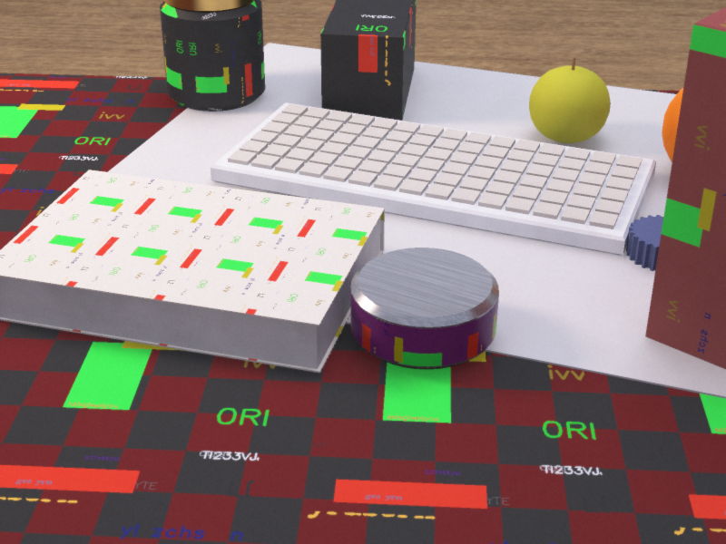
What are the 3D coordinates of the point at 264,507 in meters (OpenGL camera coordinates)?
(-0.047, -0.112, -0.553)

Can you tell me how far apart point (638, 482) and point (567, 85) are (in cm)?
39.4

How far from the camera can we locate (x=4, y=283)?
67.7 cm

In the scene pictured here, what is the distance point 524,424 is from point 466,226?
8.39 inches

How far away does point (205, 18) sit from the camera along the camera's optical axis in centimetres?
92.0

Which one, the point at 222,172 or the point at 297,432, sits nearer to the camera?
the point at 297,432

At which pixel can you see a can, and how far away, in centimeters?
(424, 307), 63.9 centimeters

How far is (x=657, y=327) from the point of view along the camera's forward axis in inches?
26.33

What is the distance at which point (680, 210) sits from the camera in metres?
0.628

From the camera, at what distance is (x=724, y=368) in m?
0.649

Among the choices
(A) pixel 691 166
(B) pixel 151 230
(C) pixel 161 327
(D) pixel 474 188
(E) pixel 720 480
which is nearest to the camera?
(E) pixel 720 480

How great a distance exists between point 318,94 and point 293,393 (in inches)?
16.81

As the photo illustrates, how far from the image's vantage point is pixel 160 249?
699 mm

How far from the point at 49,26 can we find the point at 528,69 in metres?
1.269

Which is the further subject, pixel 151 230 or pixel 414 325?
pixel 151 230

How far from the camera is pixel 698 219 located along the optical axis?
0.623 m

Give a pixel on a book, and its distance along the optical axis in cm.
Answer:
(191, 267), 68.1 cm

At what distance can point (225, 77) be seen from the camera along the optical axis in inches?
37.23

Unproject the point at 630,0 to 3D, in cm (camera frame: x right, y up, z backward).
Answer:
(75.7, 77.0, -328.7)
